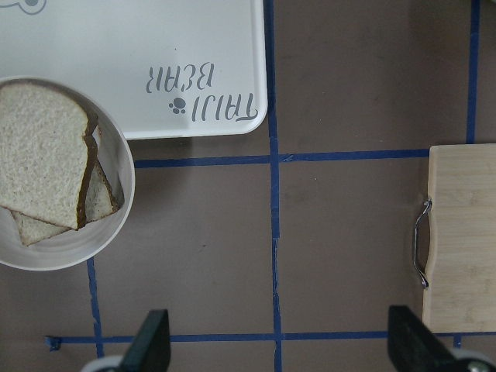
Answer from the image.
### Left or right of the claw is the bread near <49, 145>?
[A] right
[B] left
B

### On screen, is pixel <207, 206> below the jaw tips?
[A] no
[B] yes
A

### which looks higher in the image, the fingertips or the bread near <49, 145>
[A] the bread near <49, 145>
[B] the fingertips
A

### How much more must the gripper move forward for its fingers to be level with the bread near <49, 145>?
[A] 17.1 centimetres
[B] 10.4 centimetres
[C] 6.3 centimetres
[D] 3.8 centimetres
A

